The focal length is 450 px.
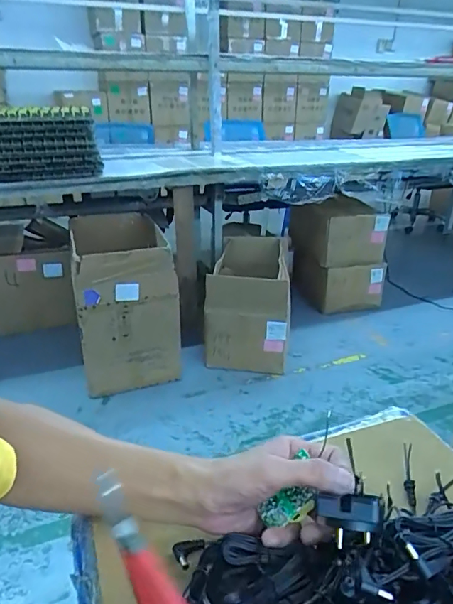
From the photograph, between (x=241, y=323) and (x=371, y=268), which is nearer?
(x=241, y=323)

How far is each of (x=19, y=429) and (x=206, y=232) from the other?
219.5 centimetres

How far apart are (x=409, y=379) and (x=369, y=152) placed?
995 mm

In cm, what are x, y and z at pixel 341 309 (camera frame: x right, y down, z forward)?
(56.7, 3.7, 222.4)

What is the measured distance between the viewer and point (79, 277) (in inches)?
58.30

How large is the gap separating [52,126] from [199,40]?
917 millimetres

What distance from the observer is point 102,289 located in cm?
149.6

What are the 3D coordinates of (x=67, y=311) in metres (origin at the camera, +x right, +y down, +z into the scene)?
(-0.690, 0.042, 1.948)

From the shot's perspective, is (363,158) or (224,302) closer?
(224,302)

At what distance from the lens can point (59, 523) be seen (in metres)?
1.20

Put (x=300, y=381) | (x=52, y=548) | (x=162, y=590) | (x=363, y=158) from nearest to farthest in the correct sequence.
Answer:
(x=162, y=590), (x=52, y=548), (x=300, y=381), (x=363, y=158)

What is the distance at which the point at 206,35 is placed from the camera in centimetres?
201.6

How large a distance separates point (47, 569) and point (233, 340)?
37.50 inches

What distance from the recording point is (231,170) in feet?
5.93

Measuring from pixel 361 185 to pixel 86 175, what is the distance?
124.0 cm

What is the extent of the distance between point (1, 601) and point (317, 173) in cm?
179.0

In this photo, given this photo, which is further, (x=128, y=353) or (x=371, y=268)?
(x=371, y=268)

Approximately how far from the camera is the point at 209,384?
174.6 centimetres

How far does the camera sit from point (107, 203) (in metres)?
2.23

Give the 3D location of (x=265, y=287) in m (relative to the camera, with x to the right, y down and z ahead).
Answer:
(0.136, -0.051, 1.584)

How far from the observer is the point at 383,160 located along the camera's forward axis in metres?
1.99

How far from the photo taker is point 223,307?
168.6 centimetres

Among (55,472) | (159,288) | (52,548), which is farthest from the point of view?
(159,288)
